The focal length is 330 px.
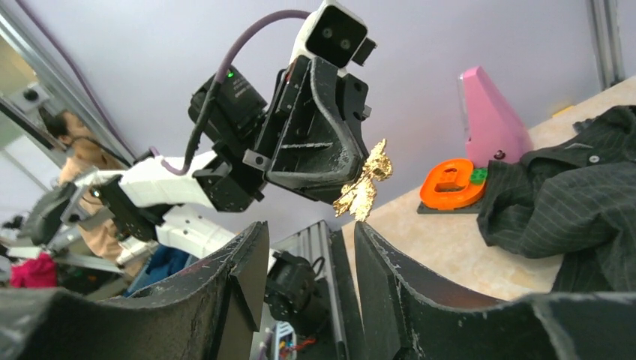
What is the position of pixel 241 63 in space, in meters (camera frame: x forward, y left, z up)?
(0.666, 0.158, 0.245)

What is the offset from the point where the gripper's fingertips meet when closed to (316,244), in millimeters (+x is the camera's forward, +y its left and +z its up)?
(617, 0, -127)

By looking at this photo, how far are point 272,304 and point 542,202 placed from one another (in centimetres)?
39.5

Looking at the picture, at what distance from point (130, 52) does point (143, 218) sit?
0.365m

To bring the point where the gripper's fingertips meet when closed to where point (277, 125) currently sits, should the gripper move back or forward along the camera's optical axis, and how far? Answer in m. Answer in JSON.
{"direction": "forward", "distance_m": 0.101}

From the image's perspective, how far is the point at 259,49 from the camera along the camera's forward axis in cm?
65.6

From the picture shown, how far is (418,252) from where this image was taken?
0.585 meters

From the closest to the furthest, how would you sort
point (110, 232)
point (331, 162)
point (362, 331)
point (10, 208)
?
point (331, 162), point (362, 331), point (110, 232), point (10, 208)

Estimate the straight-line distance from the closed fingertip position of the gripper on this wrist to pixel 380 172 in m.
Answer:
0.042

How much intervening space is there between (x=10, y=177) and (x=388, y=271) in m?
4.425

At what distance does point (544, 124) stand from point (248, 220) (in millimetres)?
717

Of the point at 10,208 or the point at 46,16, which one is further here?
the point at 10,208

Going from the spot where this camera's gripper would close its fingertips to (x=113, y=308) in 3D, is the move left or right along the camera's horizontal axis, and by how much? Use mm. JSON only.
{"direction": "left", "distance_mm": 22}

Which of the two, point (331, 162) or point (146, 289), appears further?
point (331, 162)

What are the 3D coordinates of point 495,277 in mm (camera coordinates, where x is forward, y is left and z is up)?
(469, -258, -138)

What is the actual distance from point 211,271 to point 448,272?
507 mm

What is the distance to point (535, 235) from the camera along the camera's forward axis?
396 mm

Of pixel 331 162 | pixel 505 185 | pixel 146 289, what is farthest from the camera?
pixel 505 185

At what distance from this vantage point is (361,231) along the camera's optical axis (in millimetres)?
129

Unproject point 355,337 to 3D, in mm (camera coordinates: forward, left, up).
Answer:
(513, -60, -247)

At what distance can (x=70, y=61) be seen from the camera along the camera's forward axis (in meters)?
0.646

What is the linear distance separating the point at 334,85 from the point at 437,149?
0.602 metres

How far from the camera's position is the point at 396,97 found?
0.715 metres

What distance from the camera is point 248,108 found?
0.304 m

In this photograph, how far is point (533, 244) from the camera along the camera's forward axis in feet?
1.303

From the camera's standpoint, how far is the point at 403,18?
25.46 inches

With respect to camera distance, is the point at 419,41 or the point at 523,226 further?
the point at 419,41
